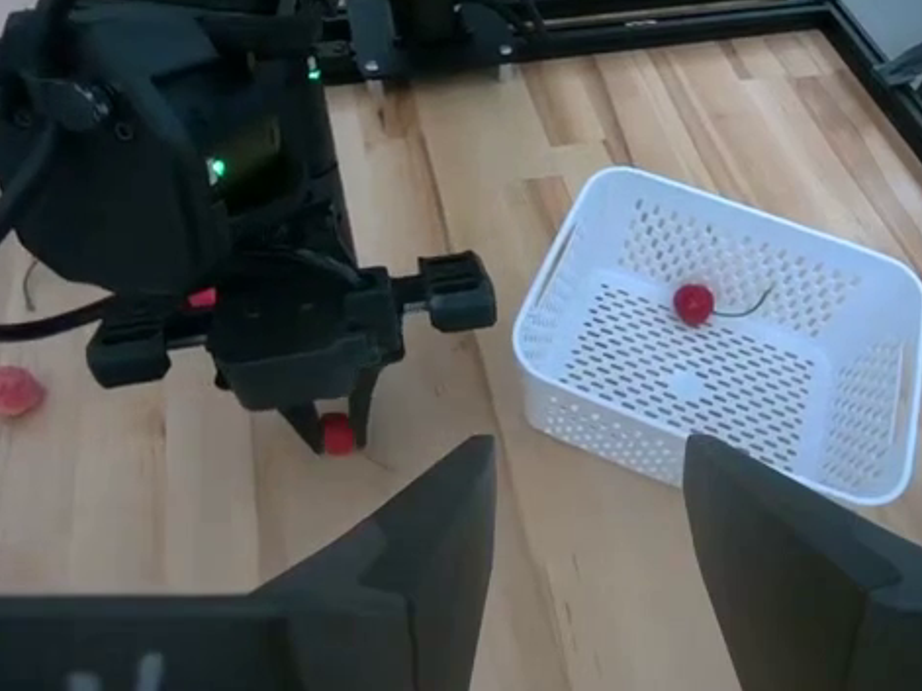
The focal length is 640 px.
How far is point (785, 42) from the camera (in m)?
0.57
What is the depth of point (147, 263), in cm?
18.8
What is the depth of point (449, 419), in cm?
37.2
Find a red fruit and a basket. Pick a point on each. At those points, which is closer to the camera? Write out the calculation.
Red fruit: pixel (10, 392), depth ≈ 34.5 cm
Basket: pixel (789, 380), depth ≈ 39.4 cm
Comparison: 34.5 < 39.4
Answer: red fruit
